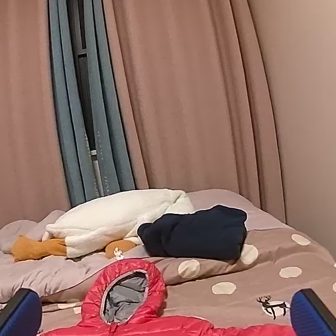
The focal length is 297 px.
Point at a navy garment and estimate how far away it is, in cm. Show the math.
Location: (193, 234)
Endpoints: (139, 227), (246, 235)
Size in pixels = √((246 - 139)² + (235 - 227)²) = 107 px
True size ≈ 33.1 cm
Distance = focal length × true size / size in pixels = 297 × 33.1 / 107 = 91.9 cm
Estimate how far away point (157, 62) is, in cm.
151.0
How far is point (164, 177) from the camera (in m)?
1.625
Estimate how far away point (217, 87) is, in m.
1.575
